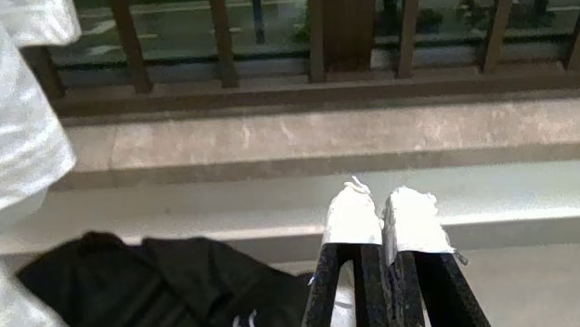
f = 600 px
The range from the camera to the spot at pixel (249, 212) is ninety-seven centimetres.
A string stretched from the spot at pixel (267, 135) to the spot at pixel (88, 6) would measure twenty-nine centimetres.
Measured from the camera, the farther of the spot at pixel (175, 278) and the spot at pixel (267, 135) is the spot at pixel (267, 135).
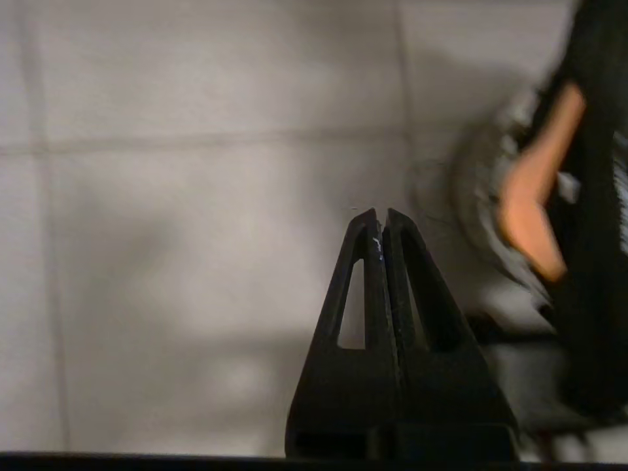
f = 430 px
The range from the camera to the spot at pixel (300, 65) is seventy-one centimetres.
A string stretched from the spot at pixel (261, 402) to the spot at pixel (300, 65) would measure fifty-seven centimetres.
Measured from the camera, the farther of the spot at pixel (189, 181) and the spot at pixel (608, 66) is the spot at pixel (189, 181).
